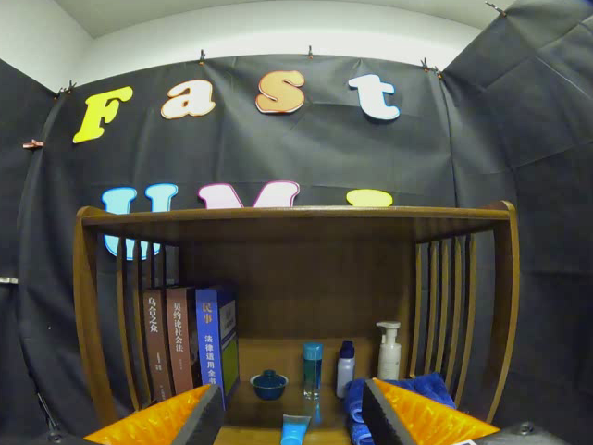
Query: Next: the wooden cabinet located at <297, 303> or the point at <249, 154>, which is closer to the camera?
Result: the wooden cabinet located at <297, 303>
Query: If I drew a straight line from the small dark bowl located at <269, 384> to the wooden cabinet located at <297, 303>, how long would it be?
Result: 226 millimetres
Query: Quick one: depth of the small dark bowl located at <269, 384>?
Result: 509 millimetres
